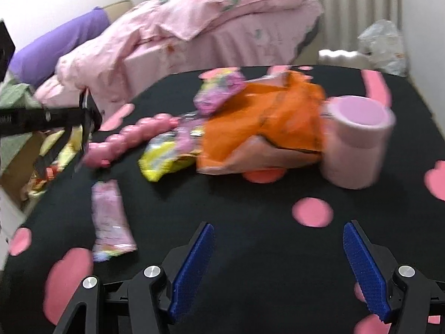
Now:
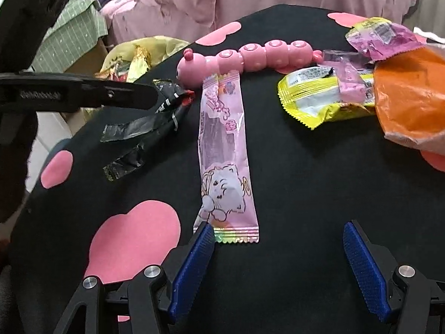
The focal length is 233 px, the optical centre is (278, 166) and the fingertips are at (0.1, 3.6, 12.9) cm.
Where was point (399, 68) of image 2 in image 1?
[229, 110]
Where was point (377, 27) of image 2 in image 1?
[219, 81]
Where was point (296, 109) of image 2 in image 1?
[149, 170]
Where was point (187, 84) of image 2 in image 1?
[90, 166]
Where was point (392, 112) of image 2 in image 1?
[208, 151]
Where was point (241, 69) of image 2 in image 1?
[125, 148]
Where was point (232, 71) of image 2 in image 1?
[119, 150]
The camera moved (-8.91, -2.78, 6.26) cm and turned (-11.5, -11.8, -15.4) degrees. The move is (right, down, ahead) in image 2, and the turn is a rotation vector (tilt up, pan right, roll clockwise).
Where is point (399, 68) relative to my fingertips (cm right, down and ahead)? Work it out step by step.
Same point in image 1: (229, 110)
Lens distortion: too large to triangulate
Depth ≈ 17.4 cm
Right of the camera ≈ 10.8 cm
Down from the camera ≈ -8.8 cm
Offset = (right, down, depth) − fingertips = (10.8, -8.8, 17.4) − (0.1, 3.6, 12.9) = (10.7, -12.4, 4.5) cm
Would the fingertips close on that exact spot? no
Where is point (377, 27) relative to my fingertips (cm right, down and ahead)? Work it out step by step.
Same point in image 1: (219, 81)
Lens distortion: too large to triangulate
Depth ≈ 20.2 cm
Right of the camera ≈ 10.6 cm
Down from the camera ≈ -14.9 cm
Offset = (right, down, depth) − fingertips = (10.6, -14.9, 20.2) − (0.1, 3.6, 12.9) = (10.5, -18.5, 7.3) cm
Would the fingertips close on that exact spot? no
